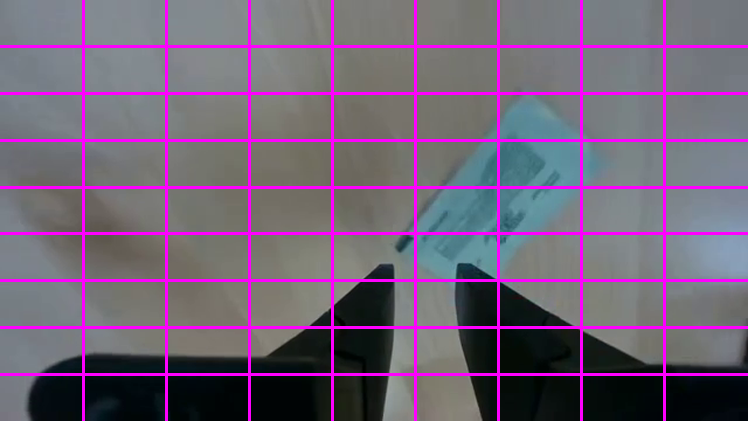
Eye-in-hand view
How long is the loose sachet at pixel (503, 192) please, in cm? 6.5
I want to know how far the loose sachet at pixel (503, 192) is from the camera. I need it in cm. 12.3
